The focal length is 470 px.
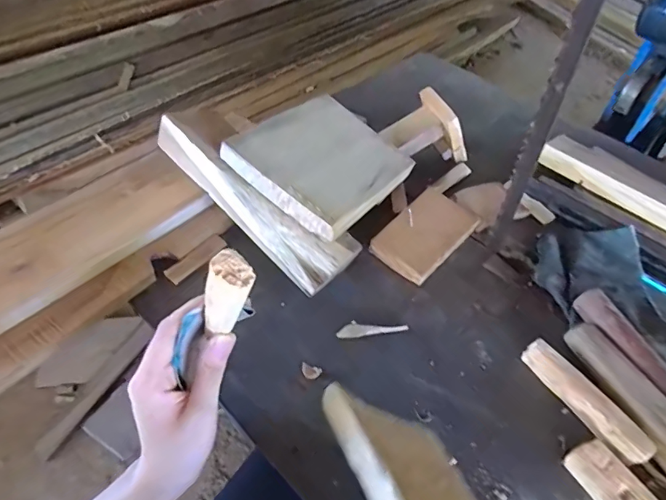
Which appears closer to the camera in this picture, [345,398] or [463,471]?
[345,398]

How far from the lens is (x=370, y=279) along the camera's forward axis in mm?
482

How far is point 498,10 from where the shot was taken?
221.7 cm

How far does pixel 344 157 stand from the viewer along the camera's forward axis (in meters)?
0.496

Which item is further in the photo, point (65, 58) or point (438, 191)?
point (65, 58)

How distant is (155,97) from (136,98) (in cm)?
6.0

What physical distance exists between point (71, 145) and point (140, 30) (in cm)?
39.5

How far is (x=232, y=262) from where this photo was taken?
0.851ft

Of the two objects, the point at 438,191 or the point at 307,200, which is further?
the point at 438,191

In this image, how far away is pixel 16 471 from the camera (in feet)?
3.371

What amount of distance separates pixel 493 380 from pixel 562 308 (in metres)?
0.116

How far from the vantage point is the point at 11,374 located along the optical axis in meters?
0.384

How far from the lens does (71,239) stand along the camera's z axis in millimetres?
463

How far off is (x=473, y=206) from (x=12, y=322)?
48.6 cm

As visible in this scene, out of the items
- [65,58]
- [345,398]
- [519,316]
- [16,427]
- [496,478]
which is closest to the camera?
[345,398]

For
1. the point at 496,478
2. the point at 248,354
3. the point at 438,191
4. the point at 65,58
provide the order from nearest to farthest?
the point at 496,478, the point at 248,354, the point at 438,191, the point at 65,58

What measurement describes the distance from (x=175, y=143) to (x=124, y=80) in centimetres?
102.3

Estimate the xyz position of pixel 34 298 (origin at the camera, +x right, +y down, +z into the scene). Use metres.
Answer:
(-0.266, 0.043, 0.418)

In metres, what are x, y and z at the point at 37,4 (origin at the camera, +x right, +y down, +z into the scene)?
(-0.733, -0.611, 1.168)

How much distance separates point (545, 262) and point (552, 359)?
0.399 ft

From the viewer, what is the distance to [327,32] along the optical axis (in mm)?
1713

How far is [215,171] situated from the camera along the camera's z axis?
0.466 metres

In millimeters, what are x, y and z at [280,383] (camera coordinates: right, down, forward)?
(-45, 116, 406)
